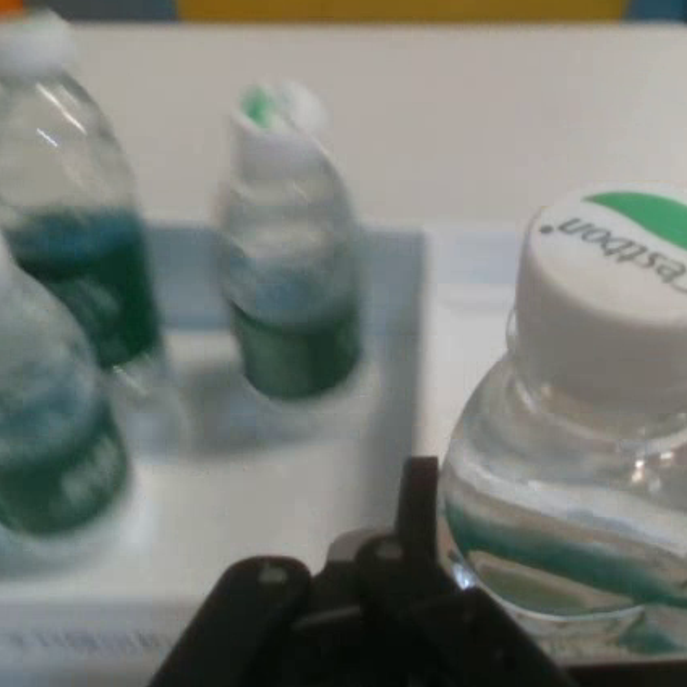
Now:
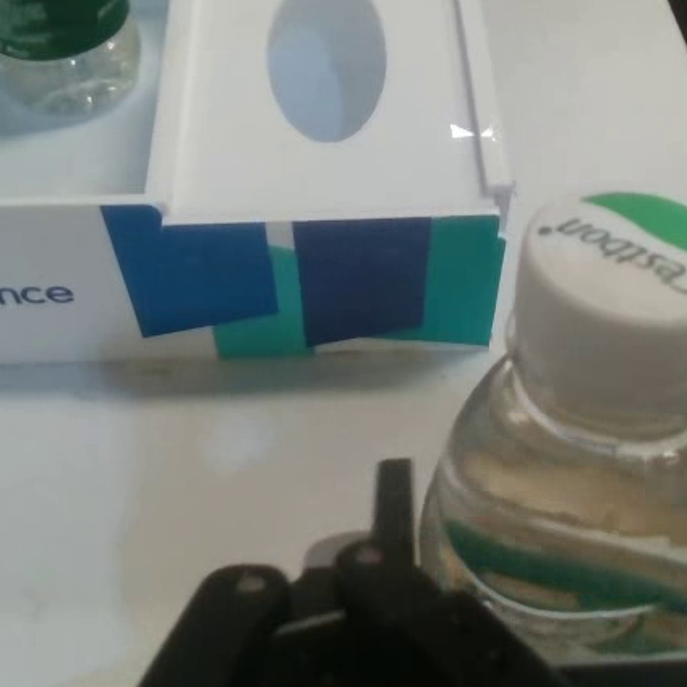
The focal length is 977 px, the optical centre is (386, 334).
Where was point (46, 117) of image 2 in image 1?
[285, 432]
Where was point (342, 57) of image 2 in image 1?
hidden
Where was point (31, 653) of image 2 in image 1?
out of view
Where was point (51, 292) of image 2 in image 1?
hidden
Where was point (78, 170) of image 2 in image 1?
[313, 489]
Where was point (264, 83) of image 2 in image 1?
hidden
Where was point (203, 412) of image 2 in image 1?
out of view
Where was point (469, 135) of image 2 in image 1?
hidden
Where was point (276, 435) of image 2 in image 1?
out of view
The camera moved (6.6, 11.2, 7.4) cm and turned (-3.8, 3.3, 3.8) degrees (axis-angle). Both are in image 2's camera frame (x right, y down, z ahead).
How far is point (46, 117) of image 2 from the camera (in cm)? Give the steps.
Same point in image 1: (285, 432)
Lens distortion: small
Corrected for the turn = (285, 432) rotated by (3.8, -3.3, -3.8) degrees = (233, 376)
Disparity in y = 376 - 117 = 259 px
Pixels from centre = 376 - 334 = 42 px
Depth = (focal length × move down - pixels from centre × move ahead) / disparity = (977 × 11.2 - 42 × 7.4) / 259 = (10942.4 - 310.8) / 259 = 10631.6 / 259 = 41.0 cm
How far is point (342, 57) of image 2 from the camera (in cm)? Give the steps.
Same point in image 1: hidden, so can't triangulate
Depth ≈ 34.0 cm
